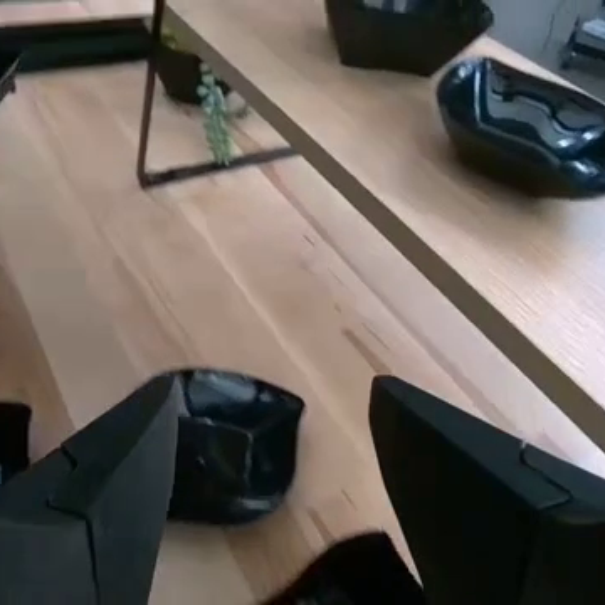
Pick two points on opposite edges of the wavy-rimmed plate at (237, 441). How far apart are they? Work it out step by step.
Physical size ≈ 7.4 cm
Edges: (235, 523), (237, 374)
Apparent size = √((237 - 235)² + (523 - 374)²) = 149 px
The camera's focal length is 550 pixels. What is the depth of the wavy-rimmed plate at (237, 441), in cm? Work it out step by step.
Distance from the camera = focal length × physical size / apparent size = 550 × 7.4 / 149 = 27.3 cm
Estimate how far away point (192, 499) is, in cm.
24.7
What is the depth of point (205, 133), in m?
0.51
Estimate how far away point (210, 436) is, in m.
0.27
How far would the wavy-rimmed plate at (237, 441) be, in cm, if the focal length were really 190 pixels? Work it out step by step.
Distance from the camera = focal length × physical size / apparent size = 190 × 7.4 / 149 = 9.4 cm
